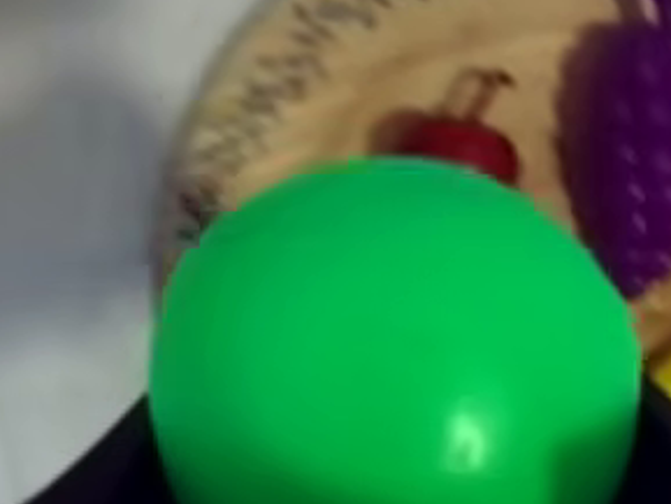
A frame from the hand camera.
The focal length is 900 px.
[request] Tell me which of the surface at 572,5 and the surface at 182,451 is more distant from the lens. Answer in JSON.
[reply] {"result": "surface at 572,5"}
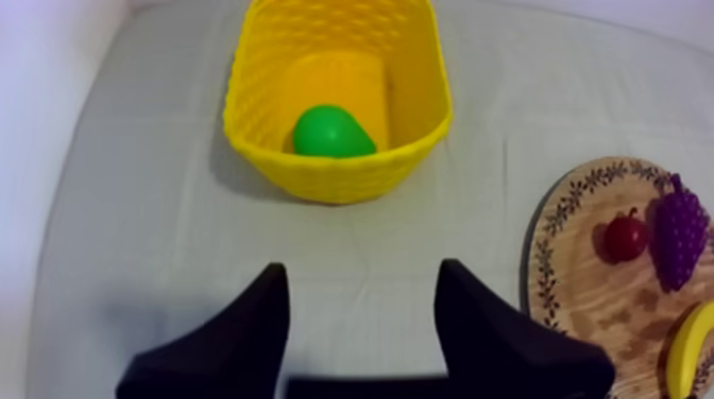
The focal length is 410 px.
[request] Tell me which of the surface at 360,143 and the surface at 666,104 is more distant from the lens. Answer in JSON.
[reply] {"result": "surface at 666,104"}
